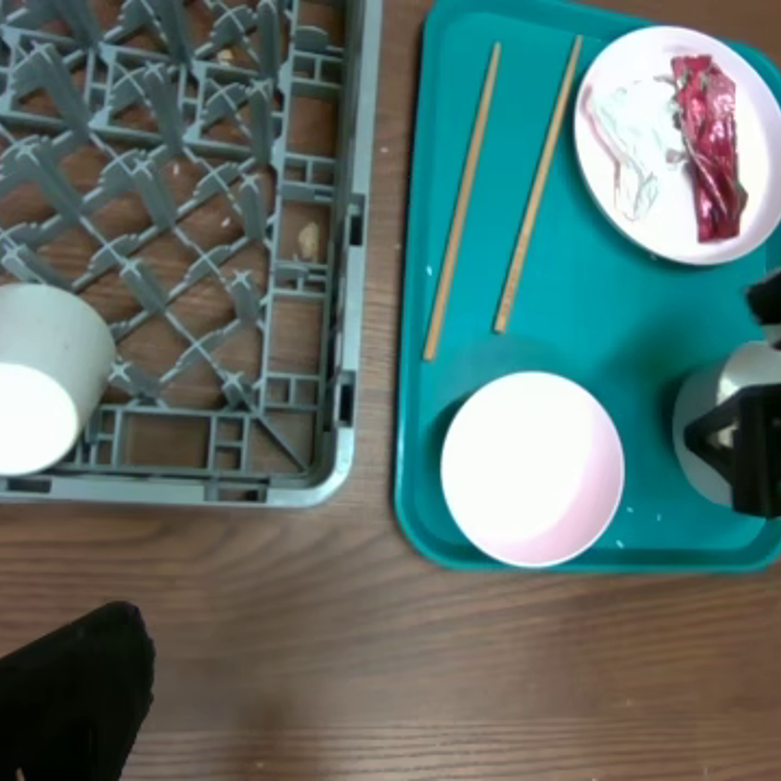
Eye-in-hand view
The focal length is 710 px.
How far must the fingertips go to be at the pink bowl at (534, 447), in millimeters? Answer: 370 millimeters
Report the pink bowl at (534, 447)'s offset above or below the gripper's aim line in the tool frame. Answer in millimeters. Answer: 165 millimeters down
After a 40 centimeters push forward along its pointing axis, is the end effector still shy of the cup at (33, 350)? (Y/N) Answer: N
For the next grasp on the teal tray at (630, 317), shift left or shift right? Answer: Right
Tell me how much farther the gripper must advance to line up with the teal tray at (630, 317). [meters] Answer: 0.421 meters
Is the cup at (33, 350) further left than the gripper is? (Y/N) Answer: Y
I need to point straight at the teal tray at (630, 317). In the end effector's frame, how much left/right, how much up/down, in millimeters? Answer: 102 millimeters right / 107 millimeters down
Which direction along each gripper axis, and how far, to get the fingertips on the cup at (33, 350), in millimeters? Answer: 208 millimeters left / 51 millimeters down / 223 millimeters forward
